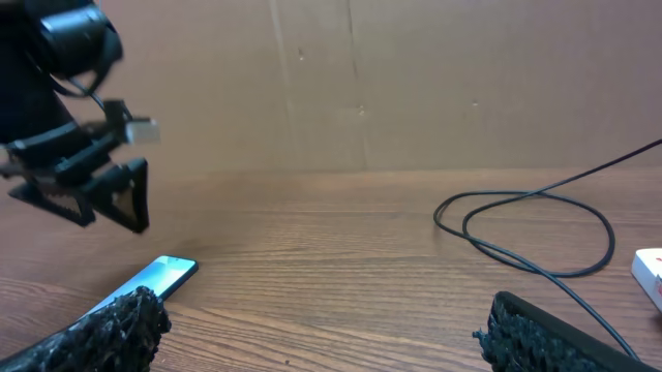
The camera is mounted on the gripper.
measured depth of the phone at (169, 272):
433 mm.
the phone at (169, 272) offset from gripper (L/R):
Left by 208 mm.
